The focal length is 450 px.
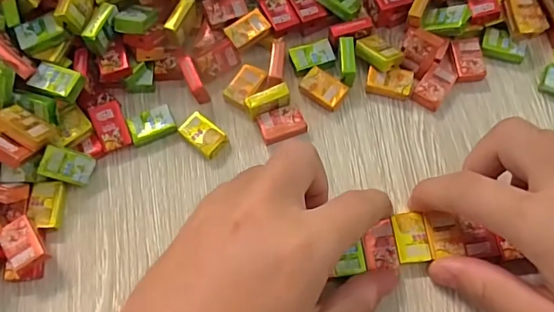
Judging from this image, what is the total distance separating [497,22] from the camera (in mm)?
277

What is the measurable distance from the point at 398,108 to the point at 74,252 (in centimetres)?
19.9

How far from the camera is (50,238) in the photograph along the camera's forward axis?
0.813 ft

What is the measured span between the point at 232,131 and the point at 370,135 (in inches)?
3.17

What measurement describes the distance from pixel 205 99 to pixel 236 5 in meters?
0.062

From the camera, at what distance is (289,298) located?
17.1 cm

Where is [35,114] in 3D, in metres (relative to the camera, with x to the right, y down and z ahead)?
(-0.129, -0.022, 0.244)

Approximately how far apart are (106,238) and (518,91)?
25.2cm

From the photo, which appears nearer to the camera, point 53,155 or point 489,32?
point 53,155

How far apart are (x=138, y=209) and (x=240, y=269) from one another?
0.338ft

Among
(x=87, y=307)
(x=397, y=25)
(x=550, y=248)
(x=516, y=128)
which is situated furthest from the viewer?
(x=397, y=25)

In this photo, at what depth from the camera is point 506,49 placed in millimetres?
273

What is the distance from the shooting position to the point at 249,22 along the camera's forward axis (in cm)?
27.7

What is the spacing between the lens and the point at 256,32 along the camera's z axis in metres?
0.275

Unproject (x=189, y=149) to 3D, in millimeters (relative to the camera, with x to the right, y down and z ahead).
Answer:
(-51, -4, 264)

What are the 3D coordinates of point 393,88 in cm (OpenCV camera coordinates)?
(6.8, -3.9, 26.6)

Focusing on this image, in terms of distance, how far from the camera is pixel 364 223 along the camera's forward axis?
195 mm

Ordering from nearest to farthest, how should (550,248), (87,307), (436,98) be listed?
(550,248) < (87,307) < (436,98)

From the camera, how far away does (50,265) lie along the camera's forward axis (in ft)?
0.793

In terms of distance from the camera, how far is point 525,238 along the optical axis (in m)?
0.183

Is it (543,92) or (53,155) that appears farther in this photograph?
(543,92)

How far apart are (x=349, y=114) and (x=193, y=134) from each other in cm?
9.1
